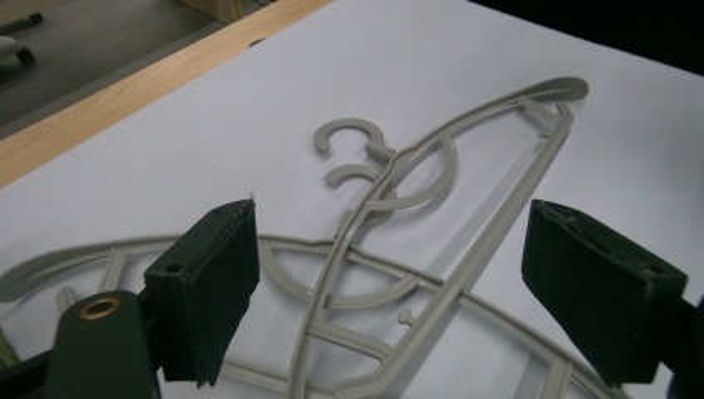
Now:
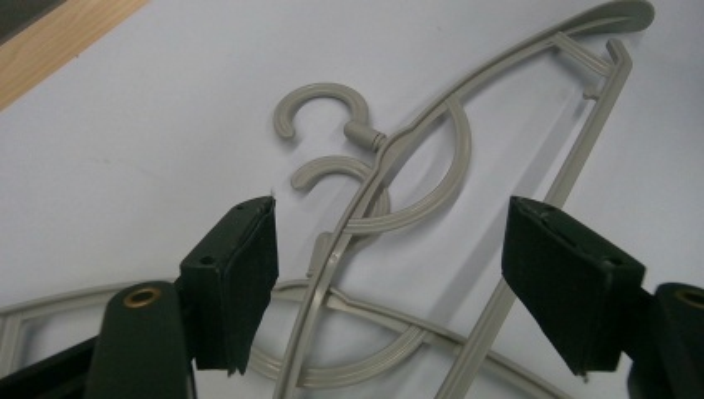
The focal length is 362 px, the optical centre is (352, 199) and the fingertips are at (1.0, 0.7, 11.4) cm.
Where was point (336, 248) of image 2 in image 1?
[356, 220]
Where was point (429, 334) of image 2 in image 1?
[422, 279]
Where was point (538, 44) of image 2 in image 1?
[508, 101]
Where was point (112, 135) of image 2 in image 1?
[194, 142]
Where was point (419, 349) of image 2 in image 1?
[416, 289]
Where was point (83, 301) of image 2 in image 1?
[162, 245]
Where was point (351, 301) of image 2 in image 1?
[366, 255]
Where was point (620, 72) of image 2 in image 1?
[564, 121]
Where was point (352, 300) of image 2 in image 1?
[368, 254]
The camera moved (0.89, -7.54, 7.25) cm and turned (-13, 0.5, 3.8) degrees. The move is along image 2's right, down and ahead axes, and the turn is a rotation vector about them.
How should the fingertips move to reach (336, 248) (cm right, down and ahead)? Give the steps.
Same point in image 1: (356, 220)
Lens distortion: small
Corrected for the turn = (356, 220) rotated by (13, -0.5, -3.8) degrees = (352, 137)
Shift in y = 137 - 248 = -111 px
Pixels from centre = 137 - 199 = -62 px
Depth = (focal length * move down - pixels from centre * move ahead) / shift = (362 * (-7.54) - (-62) * 7.25) / (-111) = (-2729.48 - (-449.5)) / (-111) = -2279.98 / (-111) = 20.5 cm
Right of the camera = (x - centre x) * depth / focal length = (336 - 352) * 20.5 / 362 = -0.9 cm
Down from the camera = (y - centre y) * depth / focal length = (248 - 199) * 20.5 / 362 = 2.8 cm
Offset = (right, down, depth) - fingertips = (-0.9, 2.8, 20.5) - (1.0, 0.7, 11.4) = (-1.9, 2.1, 9.1) cm
Would closing now pinch that exact spot? no
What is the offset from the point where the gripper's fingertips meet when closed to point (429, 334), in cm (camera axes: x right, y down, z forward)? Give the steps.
Same point in image 1: (422, 279)
Lens distortion: small
Corrected for the turn = (422, 279) rotated by (13, -0.5, -3.8) degrees = (420, 191)
Shift in y = 191 - 334 = -143 px
Pixels from centre = 191 - 199 = -8 px
Depth = (focal length * move down - pixels from centre * move ahead) / shift = (362 * (-7.54) - (-8) * 7.25) / (-143) = (-2729.48 - (-58)) / (-143) = -2671.48 / (-143) = 18.7 cm
Right of the camera = (x - centre x) * depth / focal length = (429 - 352) * 18.7 / 362 = 4.0 cm
Down from the camera = (y - centre y) * depth / focal length = (334 - 199) * 18.7 / 362 = 7.0 cm
Offset = (right, down, depth) - fingertips = (4.0, 7.0, 18.7) - (1.0, 0.7, 11.4) = (3.0, 6.3, 7.3) cm
Would closing now pinch that exact spot? no
